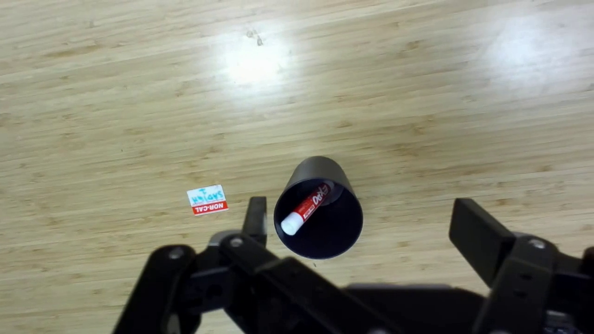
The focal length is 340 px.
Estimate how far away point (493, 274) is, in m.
0.130
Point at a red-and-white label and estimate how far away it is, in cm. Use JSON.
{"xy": [208, 200], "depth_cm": 47.0}
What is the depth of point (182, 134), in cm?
44.3
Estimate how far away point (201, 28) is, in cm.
40.2
